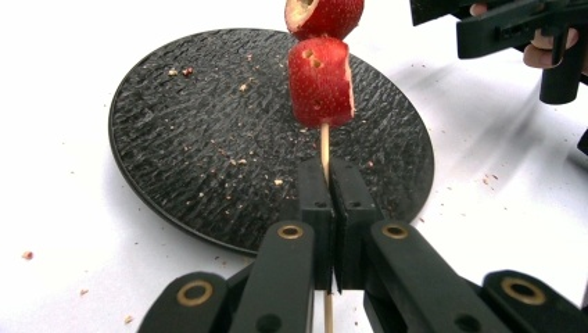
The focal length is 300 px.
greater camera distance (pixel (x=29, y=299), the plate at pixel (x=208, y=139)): plate at pixel (x=208, y=139)
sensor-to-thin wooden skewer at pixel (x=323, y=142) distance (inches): 4
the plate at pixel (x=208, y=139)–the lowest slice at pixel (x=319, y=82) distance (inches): 5
